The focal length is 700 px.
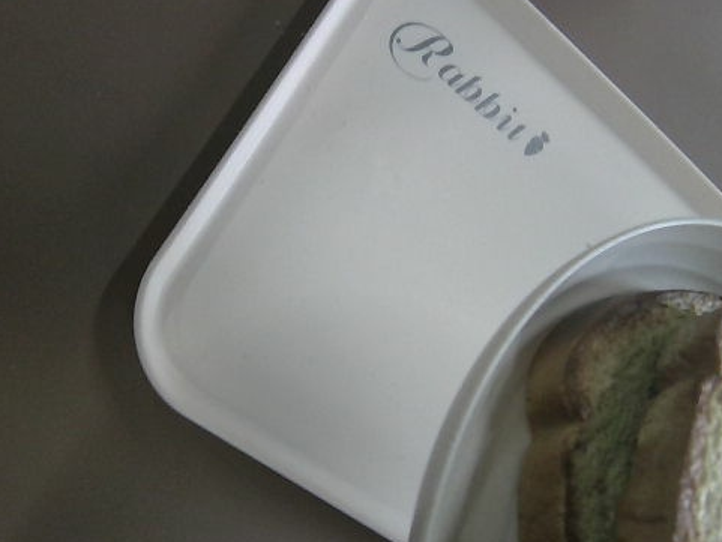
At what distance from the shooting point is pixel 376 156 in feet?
0.908

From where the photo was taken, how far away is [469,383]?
0.192 meters

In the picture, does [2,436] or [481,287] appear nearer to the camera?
[2,436]

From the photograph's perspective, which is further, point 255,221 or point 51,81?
point 255,221

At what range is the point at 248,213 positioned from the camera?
0.249 meters

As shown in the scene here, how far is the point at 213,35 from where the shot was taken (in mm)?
252

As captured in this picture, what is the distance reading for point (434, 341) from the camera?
0.915ft

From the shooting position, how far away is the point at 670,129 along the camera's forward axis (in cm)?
36.2

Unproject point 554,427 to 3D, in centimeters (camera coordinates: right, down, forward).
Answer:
(4.8, 3.9, 17.6)

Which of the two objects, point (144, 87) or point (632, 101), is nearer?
point (144, 87)

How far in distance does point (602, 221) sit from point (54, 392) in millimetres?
245

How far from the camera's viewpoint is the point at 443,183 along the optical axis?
0.290 meters

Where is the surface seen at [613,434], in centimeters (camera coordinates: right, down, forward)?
(6.0, 3.9, 16.8)

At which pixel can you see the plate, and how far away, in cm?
[475,457], 18.6 cm

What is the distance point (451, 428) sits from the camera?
0.186 metres

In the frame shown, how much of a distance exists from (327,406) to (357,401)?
0.040ft

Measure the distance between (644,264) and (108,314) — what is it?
6.60 inches

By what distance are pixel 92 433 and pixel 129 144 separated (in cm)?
9.4
